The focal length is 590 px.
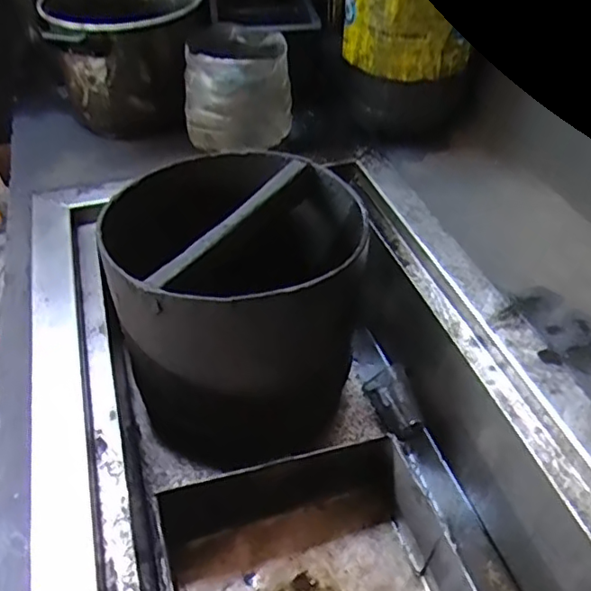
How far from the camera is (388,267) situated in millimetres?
814

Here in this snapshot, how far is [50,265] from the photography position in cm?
73.3

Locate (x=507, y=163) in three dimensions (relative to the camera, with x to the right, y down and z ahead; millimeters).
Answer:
(318, -198, 889)

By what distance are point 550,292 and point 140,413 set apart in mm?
552

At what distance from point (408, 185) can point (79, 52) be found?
51.2cm

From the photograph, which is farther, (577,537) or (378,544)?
(378,544)

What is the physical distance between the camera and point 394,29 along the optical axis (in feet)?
2.717

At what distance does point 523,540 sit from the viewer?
0.629 metres

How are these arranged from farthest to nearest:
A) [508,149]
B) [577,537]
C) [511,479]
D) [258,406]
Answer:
[508,149] > [258,406] > [511,479] > [577,537]

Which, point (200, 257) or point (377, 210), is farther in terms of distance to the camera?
point (377, 210)

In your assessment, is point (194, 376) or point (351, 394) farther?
point (351, 394)

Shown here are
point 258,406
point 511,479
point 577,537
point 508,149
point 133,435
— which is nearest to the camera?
point 577,537

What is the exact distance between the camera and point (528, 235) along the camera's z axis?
780mm

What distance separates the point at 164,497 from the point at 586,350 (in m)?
0.472

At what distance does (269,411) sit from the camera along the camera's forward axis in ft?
2.362

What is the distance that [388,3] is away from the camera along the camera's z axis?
0.812 m

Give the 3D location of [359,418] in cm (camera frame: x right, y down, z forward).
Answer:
(9.0, 17.1, 82.6)

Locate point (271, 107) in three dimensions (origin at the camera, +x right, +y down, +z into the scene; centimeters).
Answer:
(-3.6, -28.0, 88.5)

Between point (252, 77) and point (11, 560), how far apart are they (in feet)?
2.152

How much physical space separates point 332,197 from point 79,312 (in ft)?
1.118

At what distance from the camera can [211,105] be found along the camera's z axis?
865 mm

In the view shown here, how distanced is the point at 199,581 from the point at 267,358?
258 mm

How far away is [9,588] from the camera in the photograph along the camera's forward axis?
0.464m
